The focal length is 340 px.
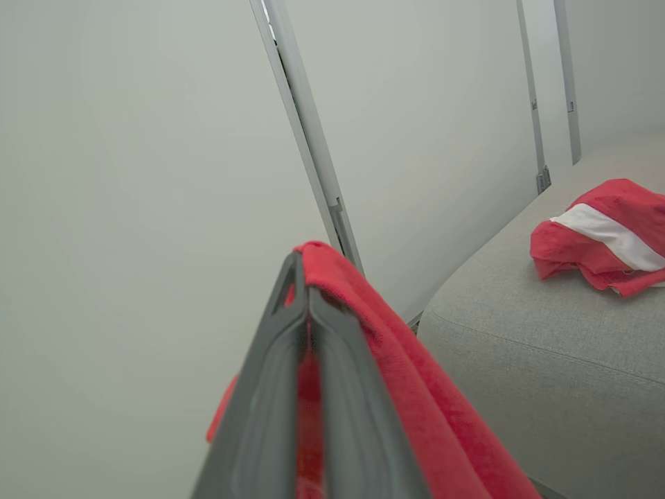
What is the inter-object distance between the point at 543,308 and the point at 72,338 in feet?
2.17

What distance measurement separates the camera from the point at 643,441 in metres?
0.35

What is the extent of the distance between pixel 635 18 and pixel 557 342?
1.19 meters

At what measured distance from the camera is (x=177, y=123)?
53.6 cm

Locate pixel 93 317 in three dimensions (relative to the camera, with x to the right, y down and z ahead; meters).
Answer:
(-0.354, 0.101, 0.481)

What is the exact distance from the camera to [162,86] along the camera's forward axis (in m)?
0.51

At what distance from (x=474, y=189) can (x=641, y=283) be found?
0.81 meters

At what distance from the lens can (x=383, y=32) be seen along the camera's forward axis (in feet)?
2.67

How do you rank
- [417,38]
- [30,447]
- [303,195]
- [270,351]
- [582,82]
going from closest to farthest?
1. [270,351]
2. [30,447]
3. [303,195]
4. [417,38]
5. [582,82]

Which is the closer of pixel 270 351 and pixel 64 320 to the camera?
pixel 270 351

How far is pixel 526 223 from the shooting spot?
0.71 meters

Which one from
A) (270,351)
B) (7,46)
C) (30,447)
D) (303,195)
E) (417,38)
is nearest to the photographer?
(270,351)

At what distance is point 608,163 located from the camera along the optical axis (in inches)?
33.55

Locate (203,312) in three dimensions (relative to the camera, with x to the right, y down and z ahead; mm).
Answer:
(-229, 111, 592)

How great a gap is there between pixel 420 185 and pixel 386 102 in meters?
0.25

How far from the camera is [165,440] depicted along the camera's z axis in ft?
1.85

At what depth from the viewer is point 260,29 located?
2.010ft

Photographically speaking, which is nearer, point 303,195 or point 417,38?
point 303,195

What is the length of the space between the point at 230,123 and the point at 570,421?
2.170 ft

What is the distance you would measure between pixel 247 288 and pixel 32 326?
1.072 feet

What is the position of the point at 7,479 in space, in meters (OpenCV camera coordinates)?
(-0.446, 0.317, 0.424)

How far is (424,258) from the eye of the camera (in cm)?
102.1

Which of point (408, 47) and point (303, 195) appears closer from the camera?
point (303, 195)
